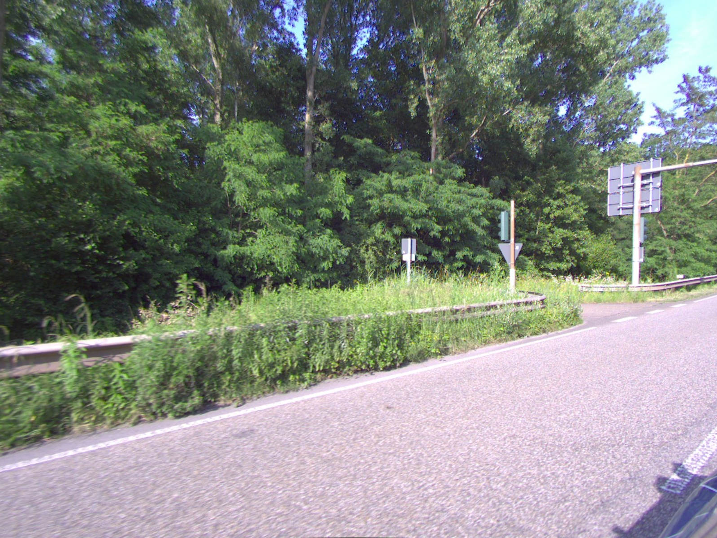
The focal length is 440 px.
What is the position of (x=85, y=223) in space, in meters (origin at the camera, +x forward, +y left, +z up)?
(12.45, 7.67, 1.21)

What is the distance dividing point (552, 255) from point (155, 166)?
106 ft

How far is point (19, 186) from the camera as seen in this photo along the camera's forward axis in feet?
43.1

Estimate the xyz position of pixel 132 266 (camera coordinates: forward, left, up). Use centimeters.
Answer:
(1351, 687, 9)

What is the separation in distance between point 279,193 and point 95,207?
7103 millimetres

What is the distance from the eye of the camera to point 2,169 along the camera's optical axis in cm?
1481

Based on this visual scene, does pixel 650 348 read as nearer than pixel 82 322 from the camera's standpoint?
Yes

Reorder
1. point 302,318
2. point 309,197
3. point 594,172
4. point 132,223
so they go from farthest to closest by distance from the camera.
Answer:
1. point 594,172
2. point 309,197
3. point 132,223
4. point 302,318

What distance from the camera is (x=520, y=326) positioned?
9532 millimetres

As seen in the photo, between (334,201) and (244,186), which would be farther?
(334,201)

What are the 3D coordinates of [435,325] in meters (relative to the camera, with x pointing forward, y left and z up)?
(7.81, -1.36, -0.96)

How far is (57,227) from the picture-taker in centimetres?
1432

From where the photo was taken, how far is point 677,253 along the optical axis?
33996 mm

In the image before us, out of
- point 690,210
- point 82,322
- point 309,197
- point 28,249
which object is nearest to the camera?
point 28,249

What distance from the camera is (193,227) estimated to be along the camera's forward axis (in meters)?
16.5

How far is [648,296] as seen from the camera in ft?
60.2

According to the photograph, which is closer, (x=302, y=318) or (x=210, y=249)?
(x=302, y=318)

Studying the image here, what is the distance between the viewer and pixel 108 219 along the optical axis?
14169mm

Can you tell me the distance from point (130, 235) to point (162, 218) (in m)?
1.34

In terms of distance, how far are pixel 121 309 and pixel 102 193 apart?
3.62 metres

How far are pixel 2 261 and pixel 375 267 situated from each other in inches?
693

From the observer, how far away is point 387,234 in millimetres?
25330

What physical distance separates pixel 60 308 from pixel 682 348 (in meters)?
14.8
